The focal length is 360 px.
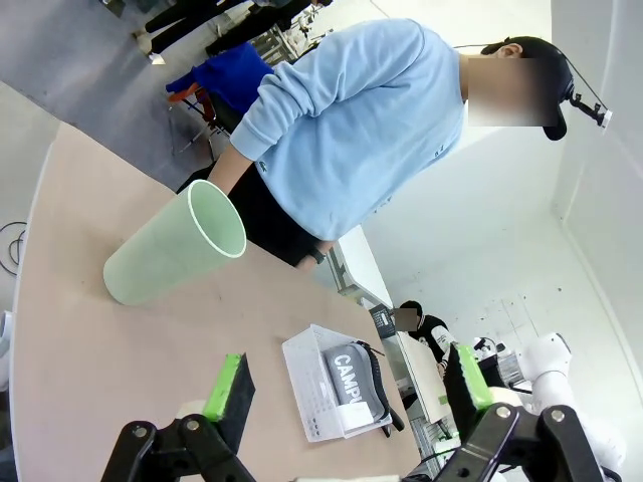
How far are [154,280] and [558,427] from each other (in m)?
0.366

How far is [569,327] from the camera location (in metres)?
2.954

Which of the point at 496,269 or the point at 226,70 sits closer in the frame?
the point at 226,70

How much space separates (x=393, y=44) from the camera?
2.031ft

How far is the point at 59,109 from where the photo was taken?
1.328 metres

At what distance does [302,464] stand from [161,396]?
0.290 m

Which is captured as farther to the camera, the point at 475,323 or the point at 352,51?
the point at 475,323

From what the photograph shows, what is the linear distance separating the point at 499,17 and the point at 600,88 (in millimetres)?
1403

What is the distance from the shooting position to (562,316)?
3029 millimetres

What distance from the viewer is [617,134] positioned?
6.432 ft

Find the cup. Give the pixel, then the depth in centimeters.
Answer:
[175,257], 32.5 centimeters

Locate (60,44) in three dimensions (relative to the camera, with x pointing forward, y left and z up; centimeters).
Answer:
(140.0, 153.8, 123.0)

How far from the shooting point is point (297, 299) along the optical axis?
82.7cm

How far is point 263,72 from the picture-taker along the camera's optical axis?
2327mm

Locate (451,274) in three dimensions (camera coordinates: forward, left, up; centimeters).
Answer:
(378.6, -133.2, -16.9)

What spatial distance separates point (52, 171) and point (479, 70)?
0.810m

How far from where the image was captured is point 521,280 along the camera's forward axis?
3.366 meters

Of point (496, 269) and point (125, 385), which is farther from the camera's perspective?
point (496, 269)
